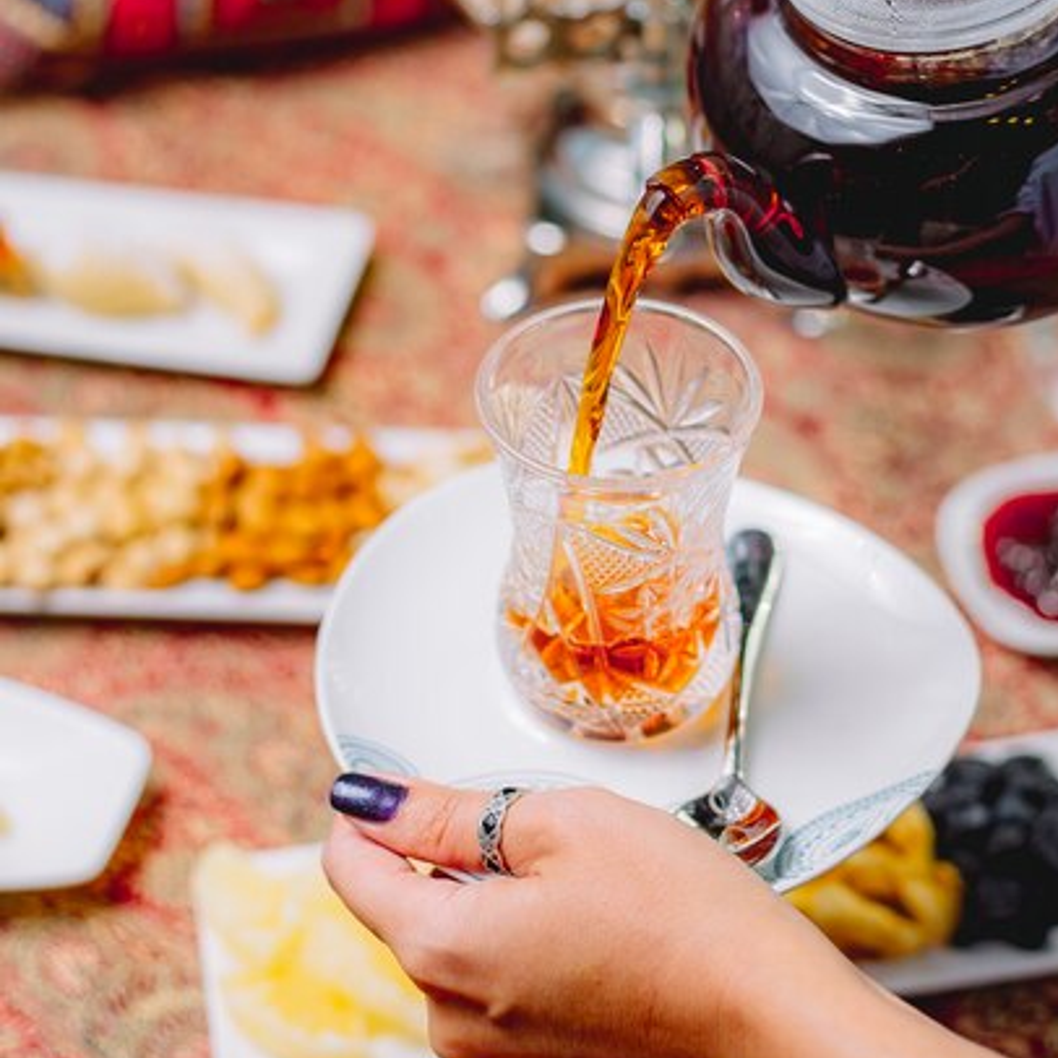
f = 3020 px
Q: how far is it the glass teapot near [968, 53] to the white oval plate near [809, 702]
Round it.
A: That's roughly 0.18 meters.
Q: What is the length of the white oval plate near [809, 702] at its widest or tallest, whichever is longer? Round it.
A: That's around 0.16 meters.
